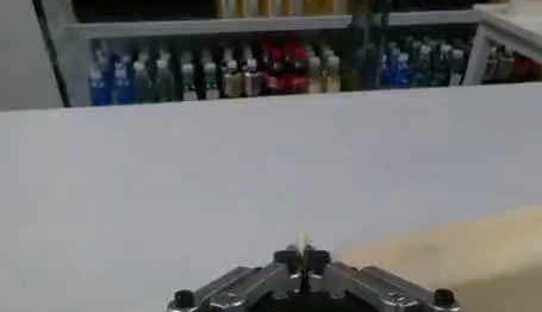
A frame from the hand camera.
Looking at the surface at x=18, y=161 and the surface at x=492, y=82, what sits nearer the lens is the surface at x=18, y=161.
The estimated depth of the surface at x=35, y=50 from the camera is 1.7 meters.
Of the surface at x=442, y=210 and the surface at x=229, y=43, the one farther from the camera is the surface at x=229, y=43.
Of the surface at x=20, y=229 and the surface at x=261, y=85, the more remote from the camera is the surface at x=261, y=85.
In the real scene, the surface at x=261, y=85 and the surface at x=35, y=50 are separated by 1.1 meters, point to point.
